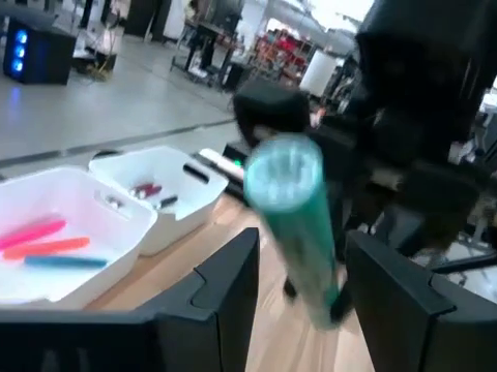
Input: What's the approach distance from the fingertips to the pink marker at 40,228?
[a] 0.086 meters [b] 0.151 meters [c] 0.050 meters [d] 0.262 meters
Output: [d] 0.262 meters
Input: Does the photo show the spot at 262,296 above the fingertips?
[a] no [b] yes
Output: [a] no
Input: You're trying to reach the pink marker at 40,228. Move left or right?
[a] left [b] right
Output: [a] left
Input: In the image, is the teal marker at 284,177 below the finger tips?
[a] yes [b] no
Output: [b] no
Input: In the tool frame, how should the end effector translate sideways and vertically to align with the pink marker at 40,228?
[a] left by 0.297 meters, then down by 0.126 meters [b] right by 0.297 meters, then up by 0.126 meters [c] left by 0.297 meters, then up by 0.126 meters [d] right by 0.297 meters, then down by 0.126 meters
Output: [a] left by 0.297 meters, then down by 0.126 meters
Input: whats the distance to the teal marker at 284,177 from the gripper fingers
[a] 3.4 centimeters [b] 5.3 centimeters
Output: [a] 3.4 centimeters
